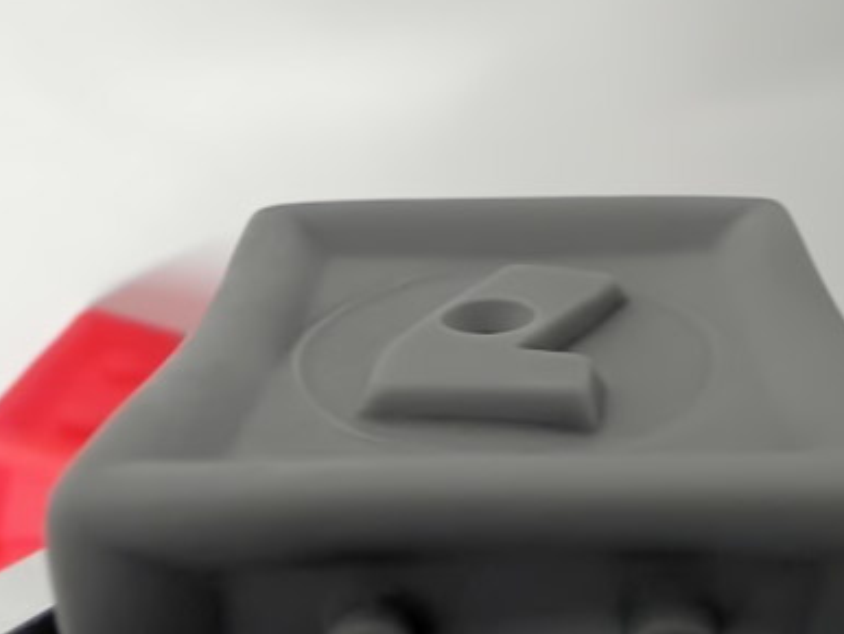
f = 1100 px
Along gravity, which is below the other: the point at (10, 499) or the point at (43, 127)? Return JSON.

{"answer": "point at (43, 127)"}

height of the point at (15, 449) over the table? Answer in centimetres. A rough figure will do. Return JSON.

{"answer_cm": 5}

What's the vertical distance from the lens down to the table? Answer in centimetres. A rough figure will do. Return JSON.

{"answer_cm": 23}

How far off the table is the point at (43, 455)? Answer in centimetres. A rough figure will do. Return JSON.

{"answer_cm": 5}

